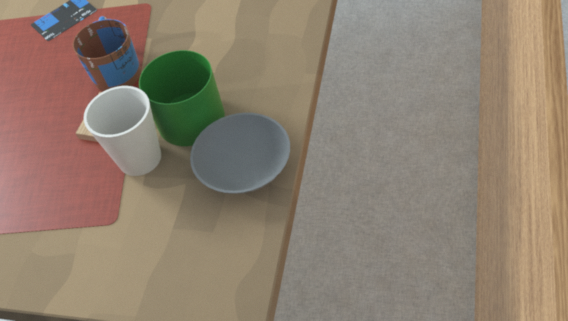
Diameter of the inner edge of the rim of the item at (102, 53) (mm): 70 millimetres
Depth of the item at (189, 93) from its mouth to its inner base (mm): 73 millimetres
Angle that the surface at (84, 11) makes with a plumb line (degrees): 90 degrees
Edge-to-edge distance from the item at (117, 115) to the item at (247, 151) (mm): 43 millimetres
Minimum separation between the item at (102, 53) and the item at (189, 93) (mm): 62 millimetres
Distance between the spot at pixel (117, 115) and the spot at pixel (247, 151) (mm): 158 millimetres
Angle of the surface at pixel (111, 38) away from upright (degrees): 3 degrees
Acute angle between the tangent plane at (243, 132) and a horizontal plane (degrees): 42 degrees
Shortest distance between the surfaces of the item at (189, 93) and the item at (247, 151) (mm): 6 millimetres
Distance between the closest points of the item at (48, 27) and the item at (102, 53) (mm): 86 millimetres
